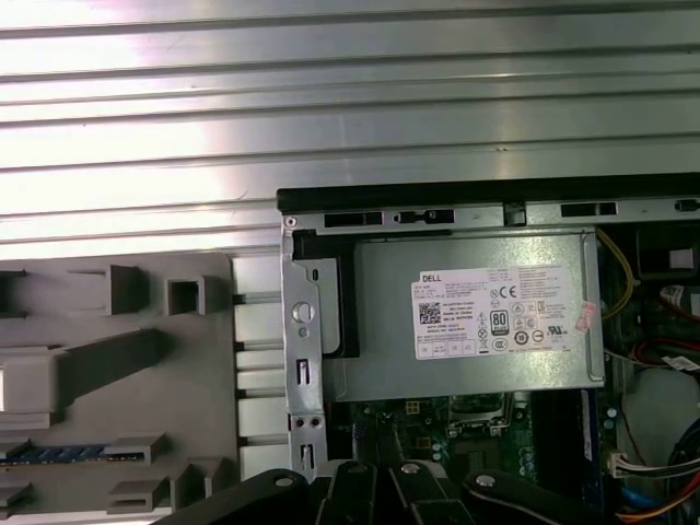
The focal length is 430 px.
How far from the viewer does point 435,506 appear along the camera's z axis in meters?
0.092

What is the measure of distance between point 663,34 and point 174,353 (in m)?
0.510

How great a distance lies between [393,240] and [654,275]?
0.136 meters

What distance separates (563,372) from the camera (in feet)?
0.693

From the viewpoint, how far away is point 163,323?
0.360 m

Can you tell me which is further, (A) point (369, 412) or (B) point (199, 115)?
(B) point (199, 115)

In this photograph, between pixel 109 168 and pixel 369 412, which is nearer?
pixel 369 412

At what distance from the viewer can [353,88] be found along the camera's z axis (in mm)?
376

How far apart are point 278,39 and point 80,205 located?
22.3 cm

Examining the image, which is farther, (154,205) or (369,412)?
(154,205)

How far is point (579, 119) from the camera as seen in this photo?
1.241 feet

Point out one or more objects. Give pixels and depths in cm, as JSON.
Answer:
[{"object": "white label", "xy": [470, 316], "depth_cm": 21.1}]

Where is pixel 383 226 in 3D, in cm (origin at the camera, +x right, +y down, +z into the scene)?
(1.5, -1.9, 20.2)

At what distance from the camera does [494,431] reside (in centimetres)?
34.7

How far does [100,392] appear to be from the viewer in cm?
35.7

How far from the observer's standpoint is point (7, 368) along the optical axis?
0.718 feet

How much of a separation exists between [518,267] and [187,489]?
294 mm

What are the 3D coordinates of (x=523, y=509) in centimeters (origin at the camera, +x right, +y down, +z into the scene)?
(3.8, 5.3, 9.4)
